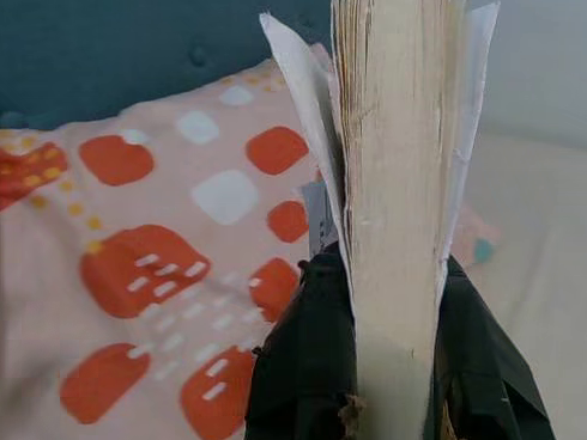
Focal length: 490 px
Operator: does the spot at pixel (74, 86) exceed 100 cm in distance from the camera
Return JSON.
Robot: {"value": false}
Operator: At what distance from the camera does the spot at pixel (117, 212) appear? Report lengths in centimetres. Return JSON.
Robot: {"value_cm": 36.5}
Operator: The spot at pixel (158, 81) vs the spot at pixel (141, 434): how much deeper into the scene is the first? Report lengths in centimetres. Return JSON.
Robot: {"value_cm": 17.7}
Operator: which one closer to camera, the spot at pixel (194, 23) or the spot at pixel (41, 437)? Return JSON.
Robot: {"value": "spot at pixel (41, 437)"}
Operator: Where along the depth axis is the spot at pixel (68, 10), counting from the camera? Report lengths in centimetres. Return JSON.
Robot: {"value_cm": 44.0}
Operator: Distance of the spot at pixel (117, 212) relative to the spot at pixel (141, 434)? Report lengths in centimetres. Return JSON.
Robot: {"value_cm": 15.6}
